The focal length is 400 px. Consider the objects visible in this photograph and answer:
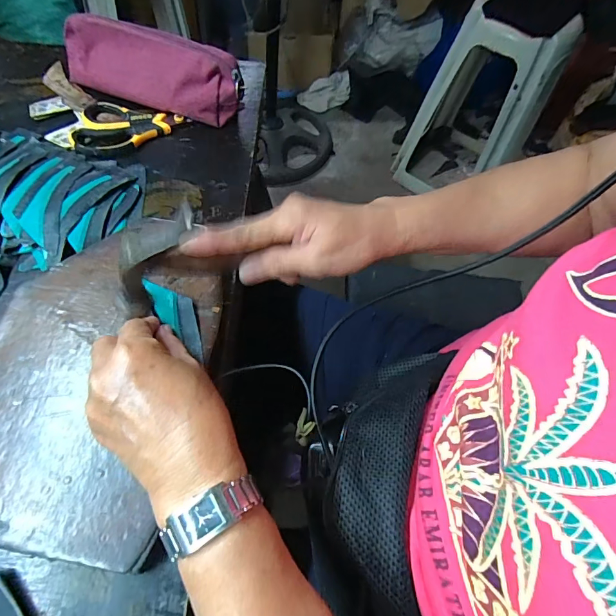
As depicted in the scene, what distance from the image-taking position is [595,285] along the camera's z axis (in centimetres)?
20.3

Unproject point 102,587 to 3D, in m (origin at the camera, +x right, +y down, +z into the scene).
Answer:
(-0.130, 0.175, 0.241)

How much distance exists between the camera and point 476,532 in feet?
0.691

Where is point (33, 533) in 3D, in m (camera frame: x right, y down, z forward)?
(-0.169, 0.138, 0.234)

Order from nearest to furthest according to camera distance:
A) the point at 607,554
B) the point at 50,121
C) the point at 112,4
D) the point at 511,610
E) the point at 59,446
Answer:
the point at 607,554
the point at 511,610
the point at 59,446
the point at 50,121
the point at 112,4

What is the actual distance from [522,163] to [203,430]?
0.332 m

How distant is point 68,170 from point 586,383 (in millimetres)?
468

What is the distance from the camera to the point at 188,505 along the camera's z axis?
201 millimetres

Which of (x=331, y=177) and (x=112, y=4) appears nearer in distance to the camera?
(x=112, y=4)

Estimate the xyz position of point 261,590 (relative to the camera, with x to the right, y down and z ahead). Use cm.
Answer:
(-2.4, 13.7, 19.3)

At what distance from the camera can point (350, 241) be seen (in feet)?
0.973

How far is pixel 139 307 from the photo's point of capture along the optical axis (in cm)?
30.8

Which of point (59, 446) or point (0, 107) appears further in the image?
point (0, 107)

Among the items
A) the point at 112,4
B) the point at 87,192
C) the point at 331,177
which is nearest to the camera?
the point at 87,192

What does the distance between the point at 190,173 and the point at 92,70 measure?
0.185 m

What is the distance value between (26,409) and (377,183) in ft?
4.976

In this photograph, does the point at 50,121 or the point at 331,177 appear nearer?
the point at 50,121

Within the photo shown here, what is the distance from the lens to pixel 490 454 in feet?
0.748

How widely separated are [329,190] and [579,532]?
148.9 centimetres

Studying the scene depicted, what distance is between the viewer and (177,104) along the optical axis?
457 mm

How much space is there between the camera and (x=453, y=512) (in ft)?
0.810

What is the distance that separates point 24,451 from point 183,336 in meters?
0.131

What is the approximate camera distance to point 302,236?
30.0 cm
